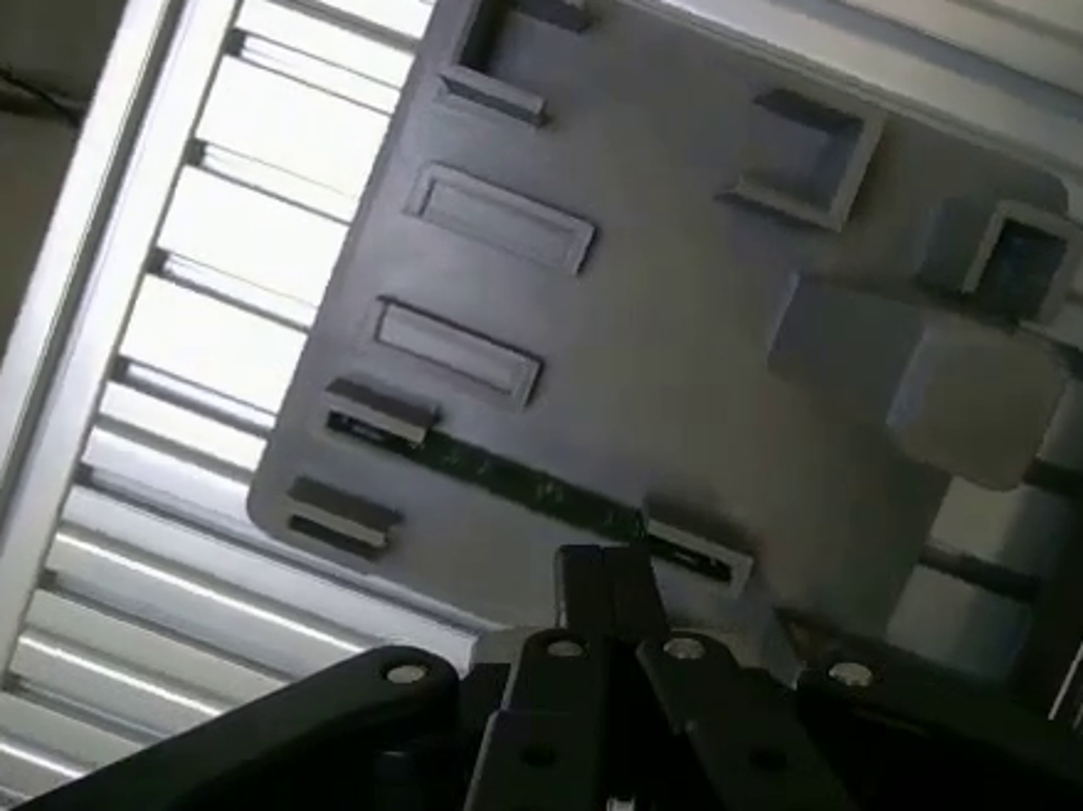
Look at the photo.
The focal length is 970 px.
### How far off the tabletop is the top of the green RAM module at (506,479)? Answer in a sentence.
Measured up from the tabletop, the highest point of the green RAM module at (506,479) is at 2.7 centimeters.

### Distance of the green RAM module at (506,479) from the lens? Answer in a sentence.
The picture puts the green RAM module at (506,479) at a depth of 30.8 centimeters.

